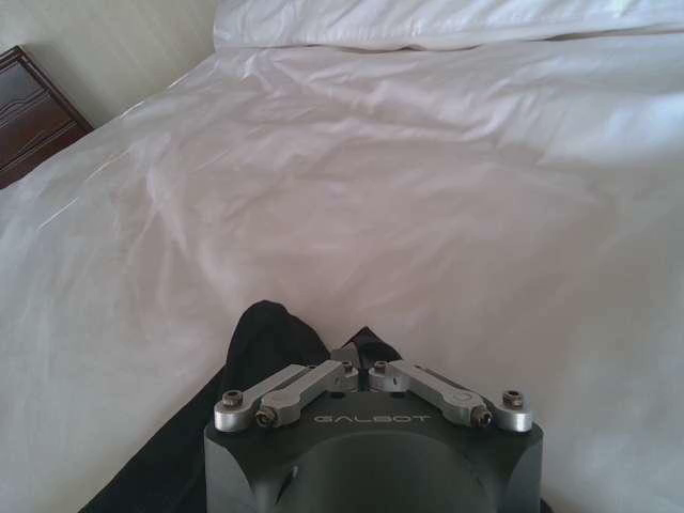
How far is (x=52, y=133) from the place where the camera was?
2.307 m

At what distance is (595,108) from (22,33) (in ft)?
10.430

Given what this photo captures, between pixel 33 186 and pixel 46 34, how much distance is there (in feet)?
7.367

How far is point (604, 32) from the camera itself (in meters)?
0.395

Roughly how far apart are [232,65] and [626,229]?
967 millimetres

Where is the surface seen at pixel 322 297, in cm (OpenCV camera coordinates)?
(-1.2, 3.0, 33.5)

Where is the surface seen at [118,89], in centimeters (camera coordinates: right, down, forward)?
(-147.1, -114.8, 278.2)

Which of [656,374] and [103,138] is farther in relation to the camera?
[103,138]

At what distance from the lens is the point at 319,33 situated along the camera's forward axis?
77.0 centimetres

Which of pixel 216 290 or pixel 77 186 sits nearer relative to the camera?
pixel 216 290

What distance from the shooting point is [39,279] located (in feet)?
1.859

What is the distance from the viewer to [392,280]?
317 mm

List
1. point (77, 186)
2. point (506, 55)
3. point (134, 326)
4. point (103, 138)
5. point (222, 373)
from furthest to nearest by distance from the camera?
point (103, 138) > point (77, 186) > point (506, 55) > point (134, 326) > point (222, 373)

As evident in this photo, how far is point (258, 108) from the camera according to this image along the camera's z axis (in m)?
0.658

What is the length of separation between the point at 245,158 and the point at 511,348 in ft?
1.356

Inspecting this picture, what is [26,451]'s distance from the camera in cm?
33.7

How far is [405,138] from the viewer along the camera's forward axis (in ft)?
1.463

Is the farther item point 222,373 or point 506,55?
point 506,55

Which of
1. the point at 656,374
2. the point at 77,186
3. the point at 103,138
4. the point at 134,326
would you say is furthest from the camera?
the point at 103,138

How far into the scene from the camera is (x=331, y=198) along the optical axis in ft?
1.362

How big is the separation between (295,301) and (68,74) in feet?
10.061

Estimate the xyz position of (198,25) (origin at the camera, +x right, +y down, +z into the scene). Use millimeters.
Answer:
(-965, -1631, 2874)

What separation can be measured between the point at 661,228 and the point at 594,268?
0.044m
